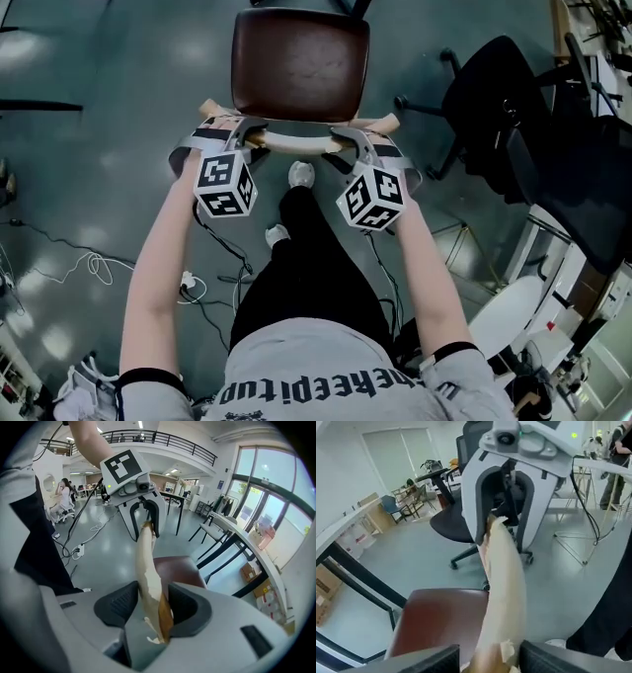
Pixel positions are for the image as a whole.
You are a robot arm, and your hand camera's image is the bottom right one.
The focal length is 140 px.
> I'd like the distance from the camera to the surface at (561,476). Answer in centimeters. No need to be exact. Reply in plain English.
Depth: 14cm.
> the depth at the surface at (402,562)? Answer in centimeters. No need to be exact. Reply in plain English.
Maybe 157cm.
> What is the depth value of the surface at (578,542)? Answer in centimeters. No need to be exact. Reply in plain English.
Looks like 107cm.
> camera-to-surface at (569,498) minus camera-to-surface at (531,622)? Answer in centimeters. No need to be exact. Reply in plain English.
It's 87cm farther away.
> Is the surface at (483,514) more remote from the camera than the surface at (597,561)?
No
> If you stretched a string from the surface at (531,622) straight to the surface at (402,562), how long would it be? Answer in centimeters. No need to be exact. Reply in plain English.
The distance is about 149cm.
